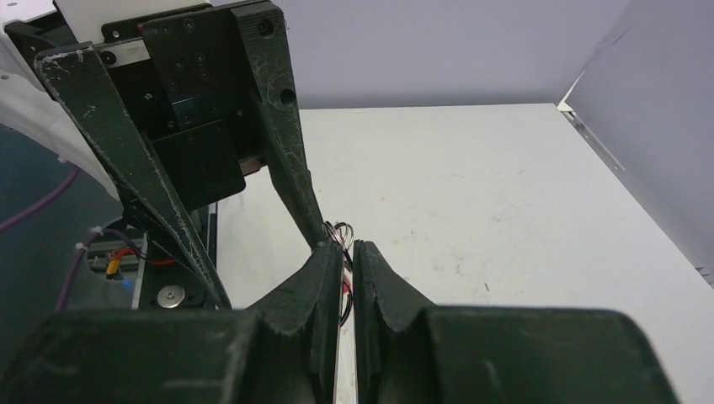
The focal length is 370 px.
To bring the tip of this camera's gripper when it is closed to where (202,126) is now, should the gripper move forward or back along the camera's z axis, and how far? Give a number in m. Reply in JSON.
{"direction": "forward", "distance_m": 0.031}

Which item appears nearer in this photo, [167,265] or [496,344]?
[496,344]

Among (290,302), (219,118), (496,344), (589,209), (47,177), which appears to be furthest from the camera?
(589,209)

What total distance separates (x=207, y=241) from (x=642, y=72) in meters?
0.79

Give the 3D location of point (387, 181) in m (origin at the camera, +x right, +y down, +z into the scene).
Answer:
(0.053, -0.032, 0.590)

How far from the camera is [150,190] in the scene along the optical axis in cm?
15.3

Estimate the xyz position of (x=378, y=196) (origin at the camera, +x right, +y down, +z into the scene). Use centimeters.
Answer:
(3.7, -0.7, 56.6)

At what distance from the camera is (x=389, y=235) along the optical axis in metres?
0.52

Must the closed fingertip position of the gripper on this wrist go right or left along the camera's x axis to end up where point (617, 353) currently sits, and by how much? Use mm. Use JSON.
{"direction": "right", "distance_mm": 27}

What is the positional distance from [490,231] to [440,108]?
0.976ft

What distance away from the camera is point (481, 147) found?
2.217ft

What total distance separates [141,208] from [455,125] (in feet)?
2.07

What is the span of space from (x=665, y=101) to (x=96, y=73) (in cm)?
80.5

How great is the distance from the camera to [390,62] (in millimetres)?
666

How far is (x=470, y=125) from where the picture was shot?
0.71 meters

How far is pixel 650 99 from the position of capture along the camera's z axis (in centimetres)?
64.4

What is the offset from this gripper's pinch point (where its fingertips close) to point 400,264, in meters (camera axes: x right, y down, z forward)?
(0.065, 0.067, 0.345)

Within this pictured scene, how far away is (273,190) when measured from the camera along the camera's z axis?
0.55 metres

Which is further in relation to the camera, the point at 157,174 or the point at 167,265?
the point at 167,265

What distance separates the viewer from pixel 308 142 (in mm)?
623

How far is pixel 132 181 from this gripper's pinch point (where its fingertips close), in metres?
0.09

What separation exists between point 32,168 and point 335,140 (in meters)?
0.45

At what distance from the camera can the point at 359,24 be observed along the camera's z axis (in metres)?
0.60

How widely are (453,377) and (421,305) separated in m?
0.05

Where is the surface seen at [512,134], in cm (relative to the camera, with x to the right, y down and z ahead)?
(30.9, -13.2, 71.4)

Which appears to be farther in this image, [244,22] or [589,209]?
[589,209]

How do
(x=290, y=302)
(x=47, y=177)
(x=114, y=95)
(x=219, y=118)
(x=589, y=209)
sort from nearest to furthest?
(x=290, y=302) → (x=114, y=95) → (x=219, y=118) → (x=47, y=177) → (x=589, y=209)
